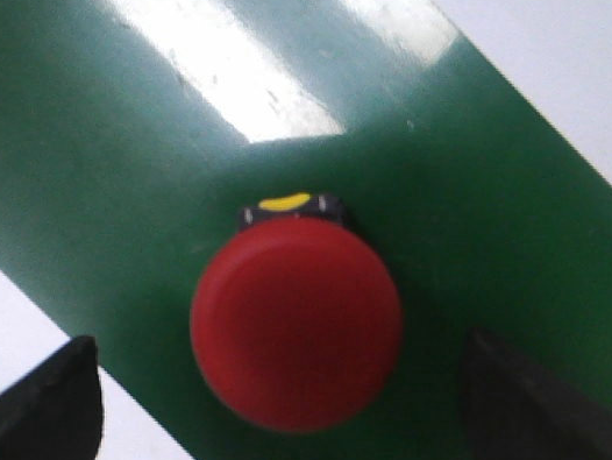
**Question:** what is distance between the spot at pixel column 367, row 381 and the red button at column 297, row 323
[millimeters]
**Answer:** about 18 millimeters

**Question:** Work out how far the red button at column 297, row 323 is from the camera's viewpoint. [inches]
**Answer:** about 4.4 inches

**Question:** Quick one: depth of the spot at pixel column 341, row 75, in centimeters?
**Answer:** about 17.1 centimeters

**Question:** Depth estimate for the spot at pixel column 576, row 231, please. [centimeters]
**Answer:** about 17.5 centimeters

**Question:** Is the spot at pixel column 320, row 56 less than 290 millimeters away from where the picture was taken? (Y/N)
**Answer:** Y

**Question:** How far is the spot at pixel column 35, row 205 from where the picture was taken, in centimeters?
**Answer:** about 17.5 centimeters

